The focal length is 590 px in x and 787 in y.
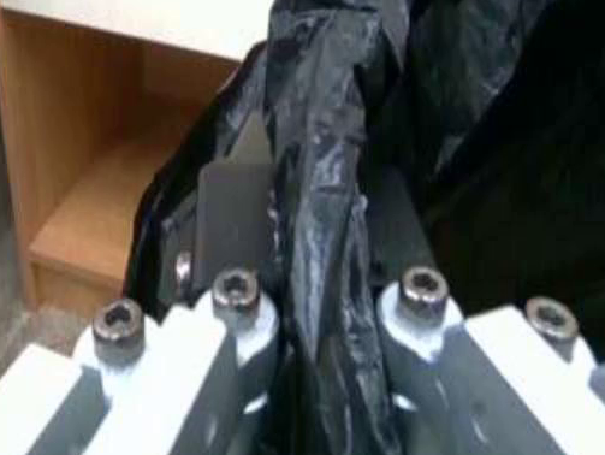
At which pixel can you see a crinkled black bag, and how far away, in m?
(576, 35), 0.190 m

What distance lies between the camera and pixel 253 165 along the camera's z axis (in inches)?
4.53

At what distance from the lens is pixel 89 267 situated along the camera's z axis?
606 mm

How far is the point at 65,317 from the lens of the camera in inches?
25.40

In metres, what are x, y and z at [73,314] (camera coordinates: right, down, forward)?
(-0.260, 0.075, 0.649)

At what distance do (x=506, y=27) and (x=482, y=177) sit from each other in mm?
37

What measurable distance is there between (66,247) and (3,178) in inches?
9.63

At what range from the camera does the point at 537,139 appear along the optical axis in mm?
202

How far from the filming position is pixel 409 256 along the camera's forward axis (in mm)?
106

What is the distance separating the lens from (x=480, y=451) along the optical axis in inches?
3.36

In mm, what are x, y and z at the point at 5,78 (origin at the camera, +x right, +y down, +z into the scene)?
(-279, -104, 516)

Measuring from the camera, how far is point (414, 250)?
107 millimetres

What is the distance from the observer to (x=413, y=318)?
9.5 centimetres

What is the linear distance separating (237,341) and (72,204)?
2.056 ft
